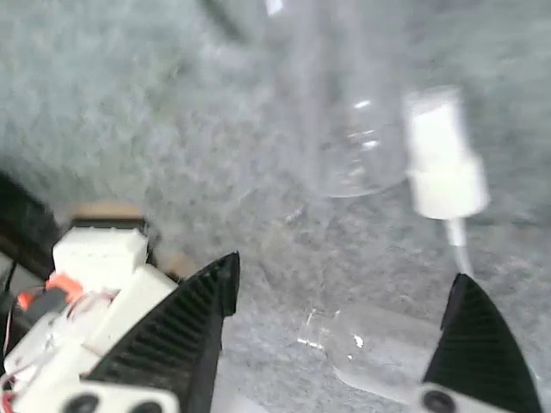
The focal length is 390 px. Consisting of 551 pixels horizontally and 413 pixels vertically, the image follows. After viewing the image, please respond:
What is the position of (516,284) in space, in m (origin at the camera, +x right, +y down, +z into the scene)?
(0.110, 0.036, 0.176)

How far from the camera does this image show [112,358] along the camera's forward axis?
85 mm

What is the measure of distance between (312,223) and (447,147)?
2.67 inches

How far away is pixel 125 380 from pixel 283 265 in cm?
13.0

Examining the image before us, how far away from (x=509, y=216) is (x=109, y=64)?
170mm

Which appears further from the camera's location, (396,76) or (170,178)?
(170,178)

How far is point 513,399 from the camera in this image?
0.07 m

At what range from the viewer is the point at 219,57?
143 mm

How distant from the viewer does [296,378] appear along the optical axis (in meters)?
0.27

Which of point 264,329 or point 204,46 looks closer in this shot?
point 204,46

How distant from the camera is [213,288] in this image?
0.374 feet

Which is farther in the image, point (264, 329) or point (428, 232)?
point (264, 329)

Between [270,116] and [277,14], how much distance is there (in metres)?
0.04

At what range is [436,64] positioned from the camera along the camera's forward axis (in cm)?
12.8

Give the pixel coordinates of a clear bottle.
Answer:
(371, 348)

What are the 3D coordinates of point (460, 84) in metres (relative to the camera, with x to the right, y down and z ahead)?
(0.063, -0.040, 0.130)

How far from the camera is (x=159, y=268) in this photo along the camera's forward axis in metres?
0.23

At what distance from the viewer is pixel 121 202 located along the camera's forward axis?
8.03 inches
